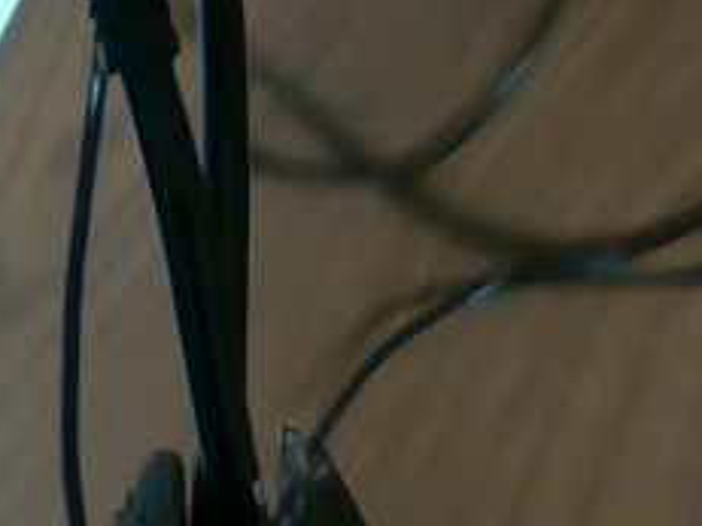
> the point at [4, 38] or the point at [490, 487] nearer to camera
The point at [490, 487].
> From the camera's point of view, is the point at [423, 86] or the point at [56, 53] farther away?
The point at [56, 53].
> depth from camera for the point at [62, 74]
416 millimetres.
> Taking 200 millimetres as the threshold, is the point at [445, 448] beyond it from the camera? (Y/N)
Y.
> I'd like the distance from the camera to the point at [34, 314].
418 millimetres.
